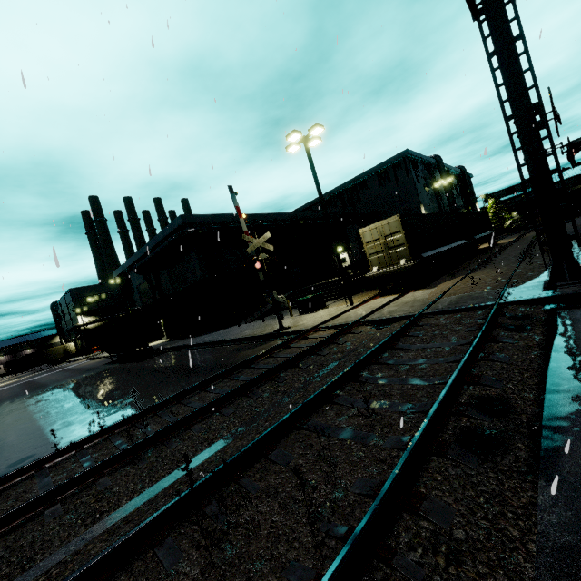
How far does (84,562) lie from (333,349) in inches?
270

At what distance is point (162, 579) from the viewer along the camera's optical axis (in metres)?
2.61

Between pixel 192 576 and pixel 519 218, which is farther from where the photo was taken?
pixel 519 218

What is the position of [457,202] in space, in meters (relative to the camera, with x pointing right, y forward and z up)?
(33.58, 58.25, 17.57)

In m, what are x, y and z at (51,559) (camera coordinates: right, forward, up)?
(-2.82, 3.42, -3.17)

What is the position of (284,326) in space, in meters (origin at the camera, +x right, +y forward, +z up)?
(-0.32, 15.99, -1.97)

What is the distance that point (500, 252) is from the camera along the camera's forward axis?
21.8m

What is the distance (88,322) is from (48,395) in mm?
54575

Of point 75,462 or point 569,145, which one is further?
point 569,145

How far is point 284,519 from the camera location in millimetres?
2895

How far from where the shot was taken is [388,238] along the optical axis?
16.3m

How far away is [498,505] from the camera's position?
8.07 feet

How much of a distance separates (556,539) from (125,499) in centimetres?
493

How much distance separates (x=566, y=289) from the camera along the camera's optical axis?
7.45 meters

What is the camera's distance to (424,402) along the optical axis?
4.24 metres

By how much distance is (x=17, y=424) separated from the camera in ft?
38.6

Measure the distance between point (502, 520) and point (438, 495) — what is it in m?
0.47

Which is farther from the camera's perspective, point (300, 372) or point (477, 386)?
point (300, 372)

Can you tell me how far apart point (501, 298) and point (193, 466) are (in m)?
8.83

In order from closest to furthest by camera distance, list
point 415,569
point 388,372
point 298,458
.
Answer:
1. point 415,569
2. point 298,458
3. point 388,372

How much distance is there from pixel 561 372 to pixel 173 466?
6.11 meters

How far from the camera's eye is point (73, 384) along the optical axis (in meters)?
19.6

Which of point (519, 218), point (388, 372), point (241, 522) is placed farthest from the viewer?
point (519, 218)
